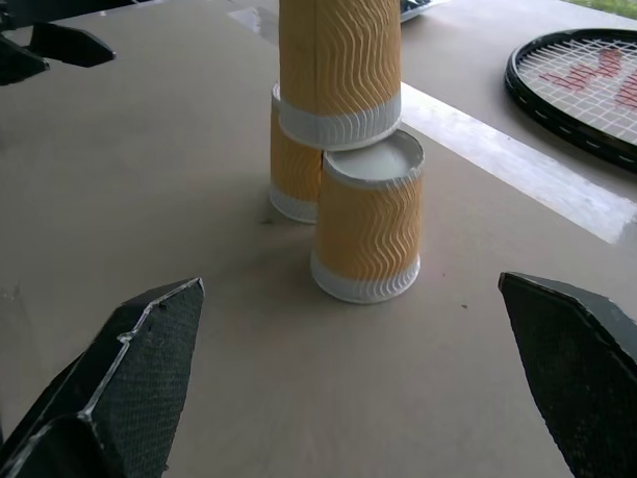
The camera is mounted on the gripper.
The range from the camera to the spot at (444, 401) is 205mm.
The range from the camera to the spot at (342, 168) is 208mm.
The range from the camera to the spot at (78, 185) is 343mm.
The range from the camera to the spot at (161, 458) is 74mm.
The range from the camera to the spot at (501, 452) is 186mm.
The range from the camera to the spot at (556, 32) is 461mm.
